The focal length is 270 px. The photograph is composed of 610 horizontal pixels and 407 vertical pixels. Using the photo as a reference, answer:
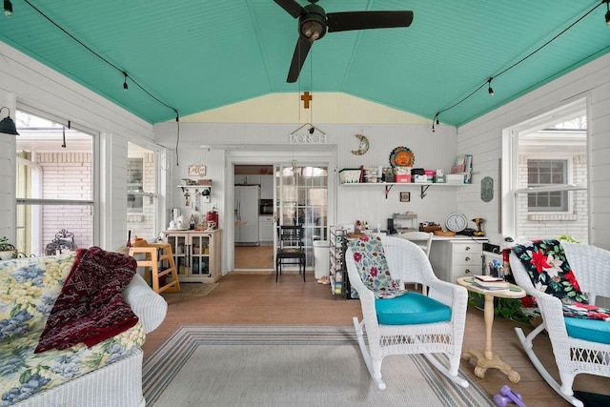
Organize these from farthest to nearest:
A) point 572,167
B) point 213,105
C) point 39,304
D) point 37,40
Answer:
point 213,105, point 572,167, point 37,40, point 39,304

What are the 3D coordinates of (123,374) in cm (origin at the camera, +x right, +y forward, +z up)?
(-104, 153, -97)

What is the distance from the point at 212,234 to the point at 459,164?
13.2 feet

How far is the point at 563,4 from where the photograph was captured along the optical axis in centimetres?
195

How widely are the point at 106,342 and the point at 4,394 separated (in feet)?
1.28

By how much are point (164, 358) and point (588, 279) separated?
11.3 ft

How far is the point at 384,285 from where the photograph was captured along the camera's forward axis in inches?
93.1

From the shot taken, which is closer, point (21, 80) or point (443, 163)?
point (21, 80)

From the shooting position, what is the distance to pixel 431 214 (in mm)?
4379

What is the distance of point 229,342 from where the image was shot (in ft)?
7.83

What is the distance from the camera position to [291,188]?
189 inches

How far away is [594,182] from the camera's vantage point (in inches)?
93.3

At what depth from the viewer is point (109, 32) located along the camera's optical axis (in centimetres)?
226

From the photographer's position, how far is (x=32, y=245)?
250 cm

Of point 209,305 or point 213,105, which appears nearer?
point 209,305

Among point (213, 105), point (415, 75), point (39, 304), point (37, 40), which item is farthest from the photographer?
point (213, 105)

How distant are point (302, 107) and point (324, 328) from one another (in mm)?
3262

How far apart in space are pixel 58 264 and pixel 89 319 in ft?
1.93

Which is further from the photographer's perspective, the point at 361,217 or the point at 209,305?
the point at 361,217

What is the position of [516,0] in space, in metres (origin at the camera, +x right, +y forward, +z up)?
(1.57, 1.99, 1.51)

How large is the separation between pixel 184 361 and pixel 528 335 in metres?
2.91

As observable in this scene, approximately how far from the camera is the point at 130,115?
369 centimetres

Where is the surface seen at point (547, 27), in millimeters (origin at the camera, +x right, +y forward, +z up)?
(1966, 2166, 1429)
